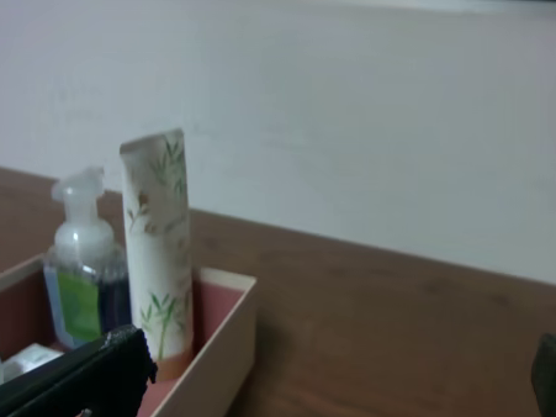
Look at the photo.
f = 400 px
With the gripper as reference, the bottle at column 85, row 265 sits to the left.
The forward offset of the bottle at column 85, row 265 from the gripper's fingertips along the gripper's axis is 7.8 inches.
